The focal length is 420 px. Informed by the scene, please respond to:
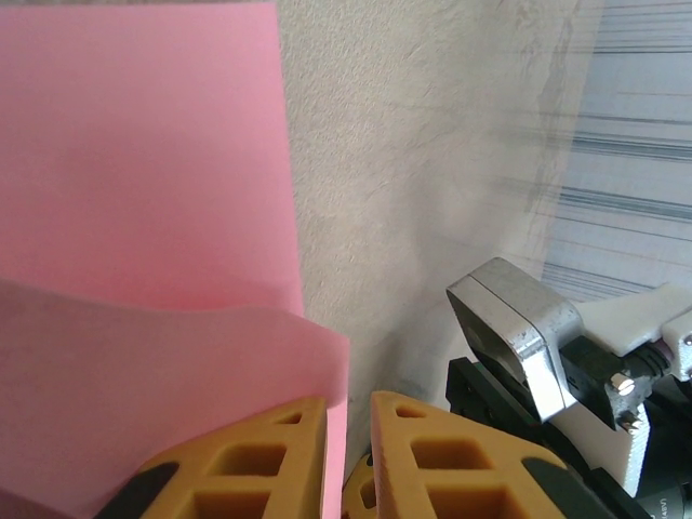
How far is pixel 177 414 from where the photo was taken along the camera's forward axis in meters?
0.070

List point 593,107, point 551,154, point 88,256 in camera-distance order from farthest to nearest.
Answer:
point 593,107
point 551,154
point 88,256

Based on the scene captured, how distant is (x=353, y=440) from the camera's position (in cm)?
15.9

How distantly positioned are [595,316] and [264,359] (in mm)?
97

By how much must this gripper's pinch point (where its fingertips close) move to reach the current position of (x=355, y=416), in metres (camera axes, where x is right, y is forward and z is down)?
(0.004, 0.060, 0.024)

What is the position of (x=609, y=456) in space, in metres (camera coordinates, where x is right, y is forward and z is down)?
(0.091, 0.142, 0.068)

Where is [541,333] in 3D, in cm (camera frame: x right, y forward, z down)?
(5.7, 12.0, 2.2)

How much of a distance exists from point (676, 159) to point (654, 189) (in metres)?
0.040

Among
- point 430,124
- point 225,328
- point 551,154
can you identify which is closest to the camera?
point 225,328

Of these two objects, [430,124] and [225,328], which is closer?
[225,328]

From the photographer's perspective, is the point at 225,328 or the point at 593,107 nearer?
the point at 225,328

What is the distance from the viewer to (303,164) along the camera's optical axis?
0.309ft

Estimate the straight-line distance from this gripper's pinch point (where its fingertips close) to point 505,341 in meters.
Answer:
0.056

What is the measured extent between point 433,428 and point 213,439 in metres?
0.038

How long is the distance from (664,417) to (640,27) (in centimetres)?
47.0

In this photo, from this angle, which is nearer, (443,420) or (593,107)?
(443,420)

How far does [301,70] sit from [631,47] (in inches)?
21.45

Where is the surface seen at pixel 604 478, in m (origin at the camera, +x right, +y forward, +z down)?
(0.090, 0.143, 0.076)

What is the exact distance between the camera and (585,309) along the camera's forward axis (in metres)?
0.125

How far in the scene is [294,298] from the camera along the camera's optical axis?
10.3 centimetres

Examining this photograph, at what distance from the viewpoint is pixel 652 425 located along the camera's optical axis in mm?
169

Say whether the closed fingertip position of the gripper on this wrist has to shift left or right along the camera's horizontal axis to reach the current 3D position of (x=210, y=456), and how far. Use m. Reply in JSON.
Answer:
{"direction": "left", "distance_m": 0.021}

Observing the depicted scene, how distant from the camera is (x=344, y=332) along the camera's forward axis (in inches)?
5.14

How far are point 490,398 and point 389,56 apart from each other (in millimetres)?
137

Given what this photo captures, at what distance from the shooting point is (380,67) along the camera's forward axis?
11.0 centimetres

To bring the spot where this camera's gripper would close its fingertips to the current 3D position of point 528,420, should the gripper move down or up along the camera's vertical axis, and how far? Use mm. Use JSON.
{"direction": "down", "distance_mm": 30}

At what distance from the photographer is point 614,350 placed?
11.6 cm
